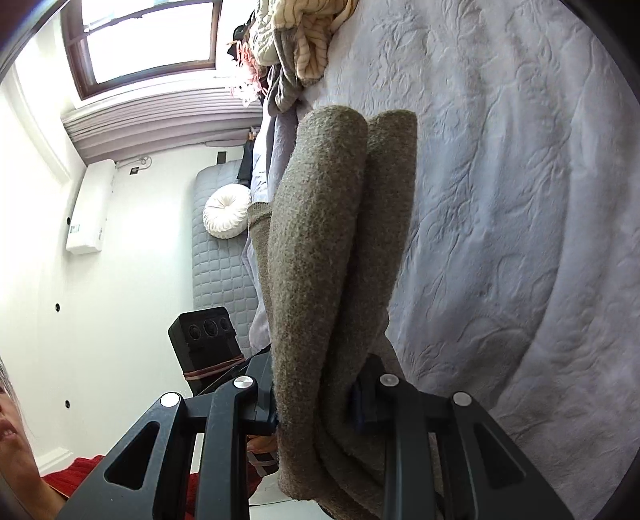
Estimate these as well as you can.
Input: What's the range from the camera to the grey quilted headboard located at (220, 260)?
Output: roughly 1.29 m
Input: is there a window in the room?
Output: yes, there's a window with a brown frame.
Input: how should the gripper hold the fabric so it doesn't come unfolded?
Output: pinch all the layers together and move slowly
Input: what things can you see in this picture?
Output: folded cloth, bed cover, window, round cushion, wall unit, person
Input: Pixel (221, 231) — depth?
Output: roughly 1.26 m
